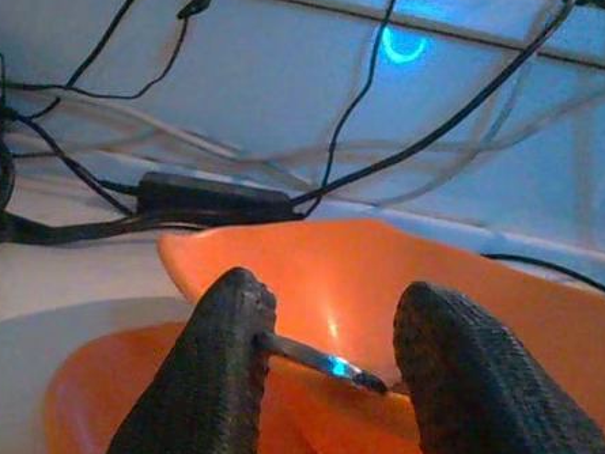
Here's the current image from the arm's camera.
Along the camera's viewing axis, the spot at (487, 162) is 52.1cm out.
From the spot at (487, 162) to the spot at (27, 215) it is 40.0cm.
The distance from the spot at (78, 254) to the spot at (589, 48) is 44.0cm.
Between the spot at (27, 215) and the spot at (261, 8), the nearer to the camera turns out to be the spot at (27, 215).
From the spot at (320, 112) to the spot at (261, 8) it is 10.1cm.
